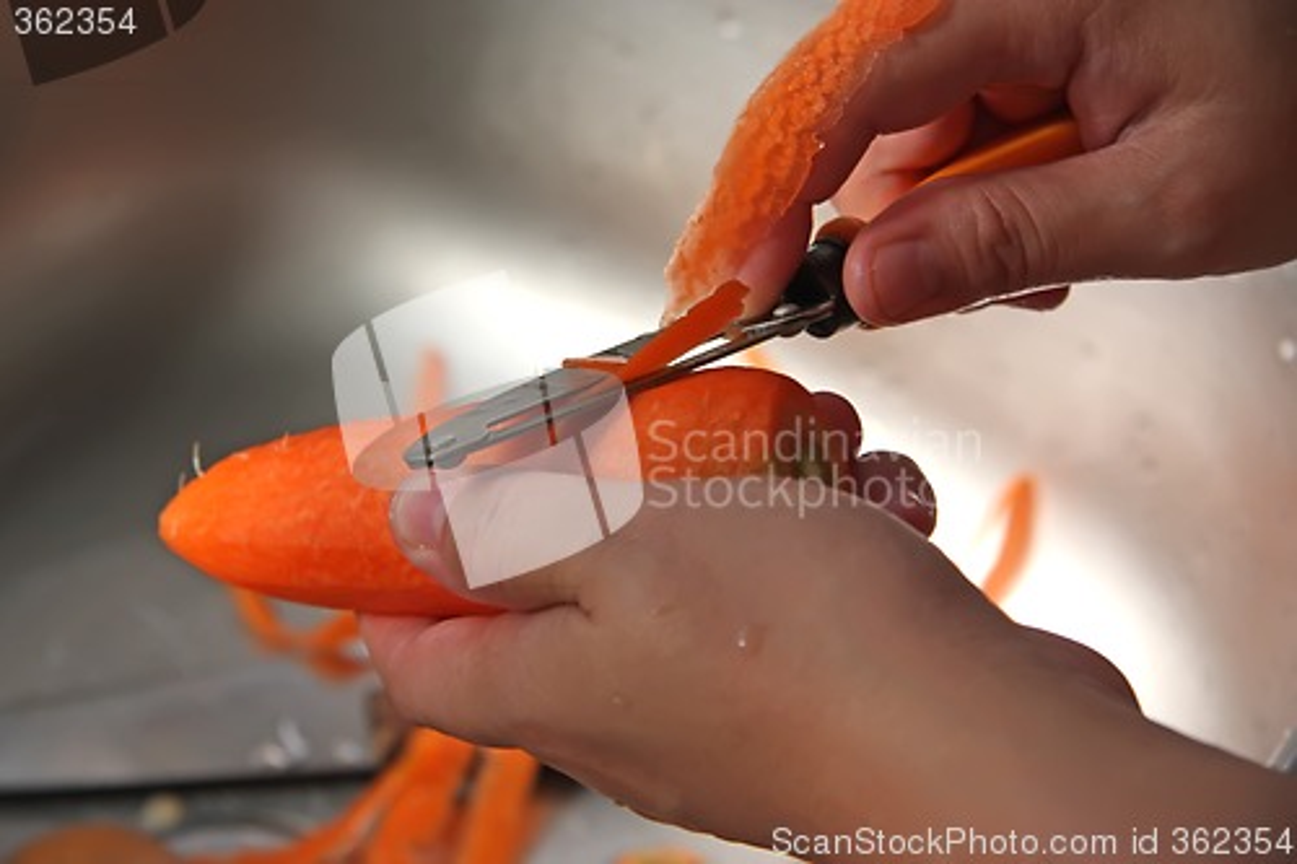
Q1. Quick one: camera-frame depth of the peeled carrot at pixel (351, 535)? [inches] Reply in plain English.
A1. From the lens, the peeled carrot at pixel (351, 535) is about 17.8 inches away.

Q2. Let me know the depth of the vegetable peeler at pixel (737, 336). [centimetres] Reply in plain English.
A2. From where the picture was taken, the vegetable peeler at pixel (737, 336) is about 44.2 centimetres away.

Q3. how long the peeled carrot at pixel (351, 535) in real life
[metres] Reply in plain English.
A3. Measured along its longest side, the peeled carrot at pixel (351, 535) is about 0.142 metres.

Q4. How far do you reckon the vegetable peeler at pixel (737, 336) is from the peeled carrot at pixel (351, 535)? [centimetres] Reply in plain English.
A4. distance from the vegetable peeler at pixel (737, 336) to the peeled carrot at pixel (351, 535) is roughly 9.4 centimetres

